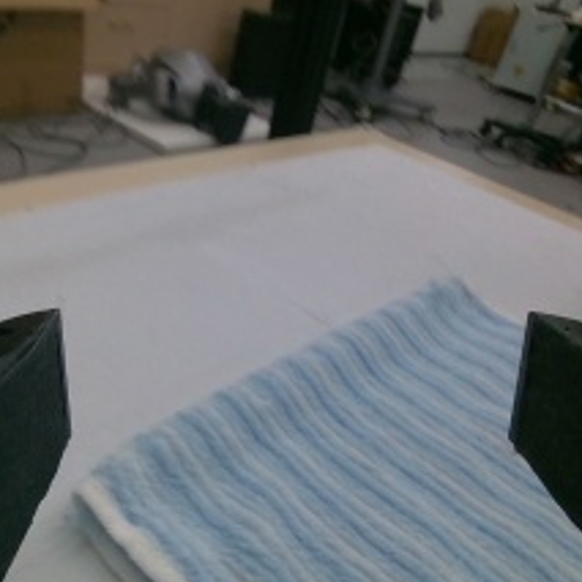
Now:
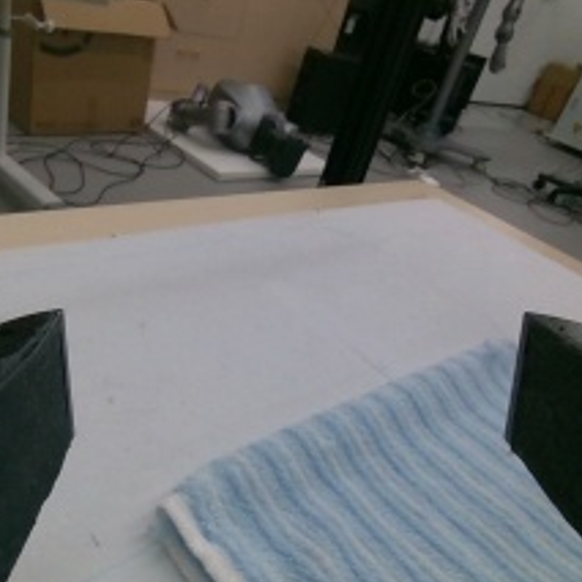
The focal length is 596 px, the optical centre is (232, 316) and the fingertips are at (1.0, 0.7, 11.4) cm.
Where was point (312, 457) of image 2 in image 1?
[247, 420]
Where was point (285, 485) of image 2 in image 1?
[218, 452]
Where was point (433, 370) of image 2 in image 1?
[376, 315]
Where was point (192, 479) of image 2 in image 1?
[113, 458]
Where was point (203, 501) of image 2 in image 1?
[125, 481]
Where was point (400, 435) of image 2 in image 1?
[343, 386]
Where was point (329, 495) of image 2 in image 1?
[268, 459]
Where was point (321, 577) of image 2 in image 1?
[261, 549]
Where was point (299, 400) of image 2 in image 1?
[232, 360]
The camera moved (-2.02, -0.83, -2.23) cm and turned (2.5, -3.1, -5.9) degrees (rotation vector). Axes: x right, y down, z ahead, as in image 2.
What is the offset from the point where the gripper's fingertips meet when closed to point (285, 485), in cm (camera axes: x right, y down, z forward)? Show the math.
Same point in image 1: (218, 452)
Lens distortion: small
With the camera's turn undone = (218, 452) rotated by (-2.5, 3.1, 5.9) degrees = (235, 479)
Shift in x = 235 - 285 = -50 px
Pixels from centre = 235 - 232 = 3 px
Depth = (focal length × move right - pixels from centre × move ahead) / shift = (596 × (-2.02) - 3 × (-2.23)) / (-50) = (-1203.92 - (-6.69)) / (-50) = -1197.23 / (-50) = 23.9 cm
Right of the camera = (x - centre x) × depth / focal length = (285 - 232) × 23.9 / 596 = 2.1 cm
Down from the camera = (y - centre y) × depth / focal length = (485 - 316) × 23.9 / 596 = 6.8 cm
From the fingertips = (right, down, depth) - fingertips = (2.1, 6.8, 23.9) - (1.0, 0.7, 11.4) = (1.1, 6.1, 12.5) cm
Would the fingertips close on that exact spot? no
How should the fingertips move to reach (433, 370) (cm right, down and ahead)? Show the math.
Same point in image 1: (376, 315)
Lens distortion: small
With the camera's turn undone = (376, 315) rotated by (-2.5, 3.1, 5.9) degrees = (409, 358)
Shift in x = 409 - 433 = -24 px
Pixels from centre = 409 - 232 = 177 px
Depth = (focal length × move right - pixels from centre × move ahead) / shift = (596 × (-2.02) - 177 × (-2.23)) / (-24) = (-1203.92 - (-394.71)) / (-24) = -809.21 / (-24) = 33.7 cm
Right of the camera = (x - centre x) × depth / focal length = (433 - 232) × 33.7 / 596 = 11.4 cm
Down from the camera = (y - centre y) × depth / focal length = (370 - 316) × 33.7 / 596 = 3.1 cm
From the fingertips = (right, down, depth) - fingertips = (11.4, 3.1, 33.7) - (1.0, 0.7, 11.4) = (10.4, 2.4, 22.3) cm
Would the fingertips close on that exact spot? no
